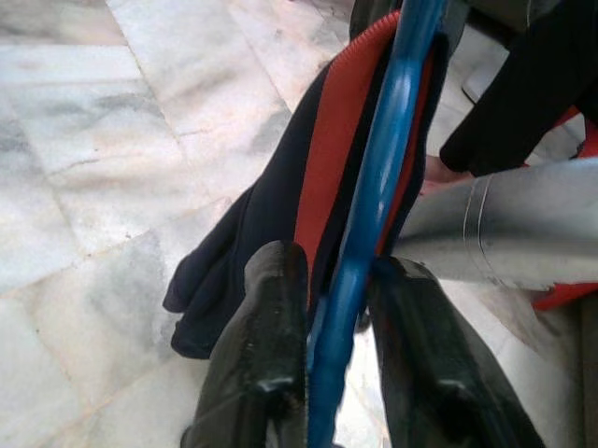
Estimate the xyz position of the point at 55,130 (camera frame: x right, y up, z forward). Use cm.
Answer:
(-54.7, 20.7, 82.7)

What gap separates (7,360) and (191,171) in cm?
48.8

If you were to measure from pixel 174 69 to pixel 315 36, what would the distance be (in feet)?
1.578

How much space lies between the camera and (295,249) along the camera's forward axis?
9.0 cm

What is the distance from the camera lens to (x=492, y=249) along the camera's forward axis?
0.313 metres

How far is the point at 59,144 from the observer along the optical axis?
0.816 metres

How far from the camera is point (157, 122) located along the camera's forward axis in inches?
35.71

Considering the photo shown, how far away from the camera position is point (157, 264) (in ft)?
2.508

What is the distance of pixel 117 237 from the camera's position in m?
0.764

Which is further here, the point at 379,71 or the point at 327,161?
the point at 327,161

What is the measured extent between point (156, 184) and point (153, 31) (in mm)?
479

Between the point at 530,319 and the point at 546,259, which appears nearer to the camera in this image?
the point at 546,259

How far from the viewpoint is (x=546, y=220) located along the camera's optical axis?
0.278 m

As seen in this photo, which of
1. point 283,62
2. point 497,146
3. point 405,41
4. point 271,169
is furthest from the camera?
point 283,62

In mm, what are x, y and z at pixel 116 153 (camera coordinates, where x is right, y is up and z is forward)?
(-420, 158, 843)

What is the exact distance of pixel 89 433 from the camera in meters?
0.615

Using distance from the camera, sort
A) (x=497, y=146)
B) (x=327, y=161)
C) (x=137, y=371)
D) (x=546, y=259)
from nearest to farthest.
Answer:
(x=327, y=161)
(x=546, y=259)
(x=137, y=371)
(x=497, y=146)

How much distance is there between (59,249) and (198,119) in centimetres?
43.5

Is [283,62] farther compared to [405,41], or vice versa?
[283,62]

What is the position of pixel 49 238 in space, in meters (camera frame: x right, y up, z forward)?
(-0.492, -0.028, 0.727)

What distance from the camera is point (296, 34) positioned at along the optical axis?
3.909 ft

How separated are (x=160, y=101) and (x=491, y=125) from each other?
30.91 inches

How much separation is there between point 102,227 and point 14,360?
27.0cm
